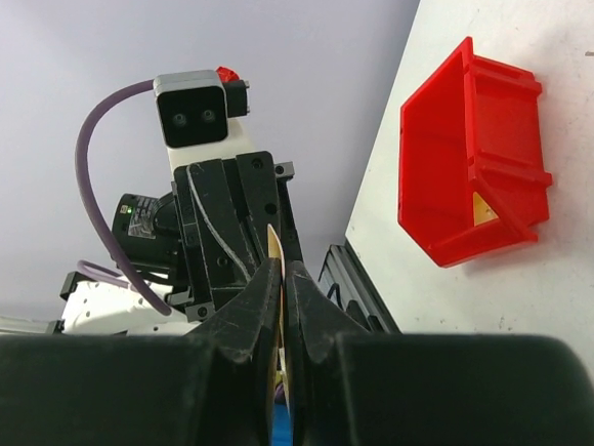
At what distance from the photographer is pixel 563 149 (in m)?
0.33

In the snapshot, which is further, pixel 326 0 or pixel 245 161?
pixel 326 0

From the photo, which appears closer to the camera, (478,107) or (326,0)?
(478,107)

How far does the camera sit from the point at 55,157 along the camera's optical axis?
704 mm

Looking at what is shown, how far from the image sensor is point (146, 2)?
63.3cm

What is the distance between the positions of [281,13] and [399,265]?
0.46 meters

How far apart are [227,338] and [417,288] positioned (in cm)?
46.0

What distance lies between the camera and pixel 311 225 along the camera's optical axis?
0.84 metres

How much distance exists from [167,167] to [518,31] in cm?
57.4

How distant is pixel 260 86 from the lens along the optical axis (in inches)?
28.14

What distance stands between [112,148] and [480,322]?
2.086 ft

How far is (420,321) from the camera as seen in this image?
1.582 feet

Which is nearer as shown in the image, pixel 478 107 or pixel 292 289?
pixel 292 289

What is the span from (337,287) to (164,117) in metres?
0.57

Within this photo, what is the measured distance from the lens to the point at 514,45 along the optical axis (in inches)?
15.88

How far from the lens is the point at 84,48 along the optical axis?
0.64 metres

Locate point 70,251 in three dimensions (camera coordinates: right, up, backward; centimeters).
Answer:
(-44.6, -5.6, -78.0)

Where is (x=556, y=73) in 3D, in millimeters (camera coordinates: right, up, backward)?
(224, 129, -345)

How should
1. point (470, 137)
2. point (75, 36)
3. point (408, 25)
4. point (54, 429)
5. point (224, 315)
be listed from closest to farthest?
point (54, 429) → point (224, 315) → point (470, 137) → point (75, 36) → point (408, 25)

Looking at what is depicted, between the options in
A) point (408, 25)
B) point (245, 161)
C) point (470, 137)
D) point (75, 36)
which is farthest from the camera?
point (408, 25)

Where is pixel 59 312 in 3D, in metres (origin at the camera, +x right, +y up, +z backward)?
(-0.495, -0.186, -0.829)

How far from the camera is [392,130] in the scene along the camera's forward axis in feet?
2.17

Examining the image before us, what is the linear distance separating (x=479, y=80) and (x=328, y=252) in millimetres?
562
